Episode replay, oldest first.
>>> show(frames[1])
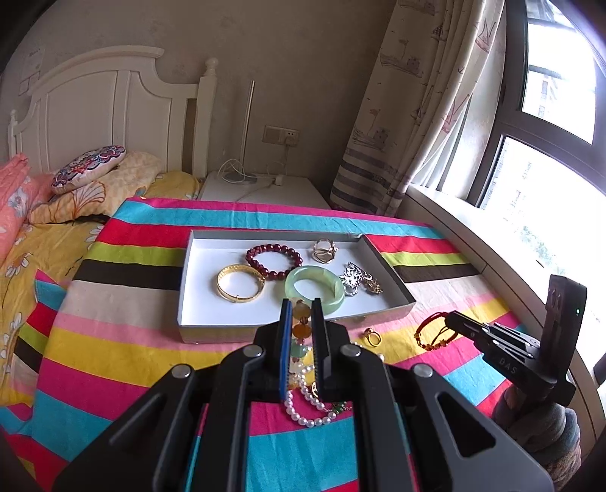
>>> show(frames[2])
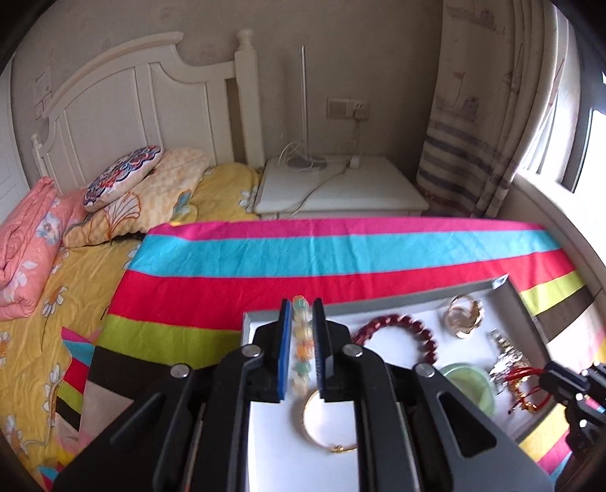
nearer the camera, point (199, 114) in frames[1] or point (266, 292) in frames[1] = Point (266, 292) in frames[1]
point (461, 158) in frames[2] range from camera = 58 cm
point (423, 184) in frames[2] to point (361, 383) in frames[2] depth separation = 65 cm
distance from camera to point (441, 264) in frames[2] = 26 cm
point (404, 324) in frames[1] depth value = 29 cm
